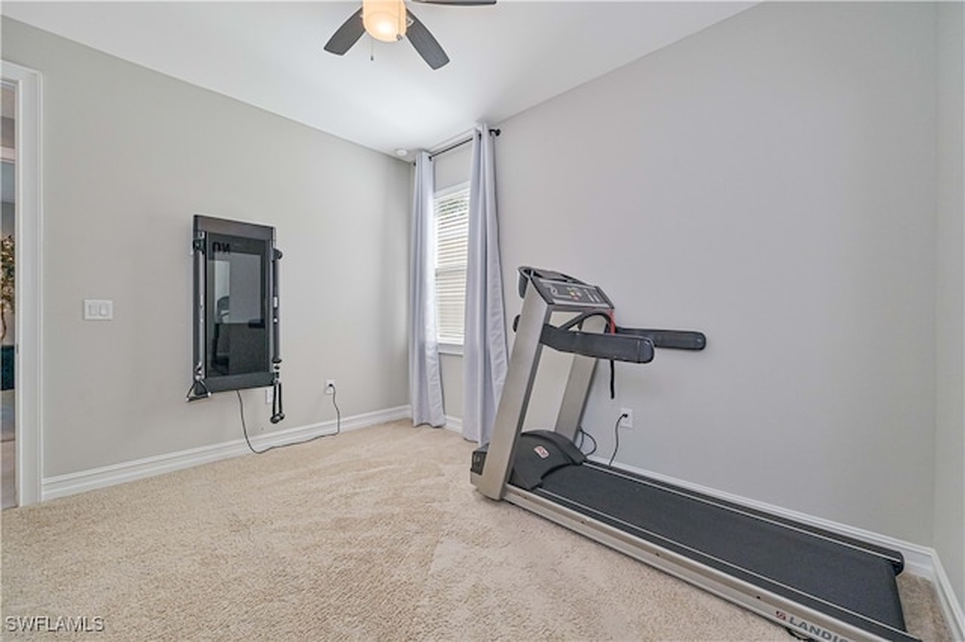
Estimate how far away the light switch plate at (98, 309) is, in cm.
247.7
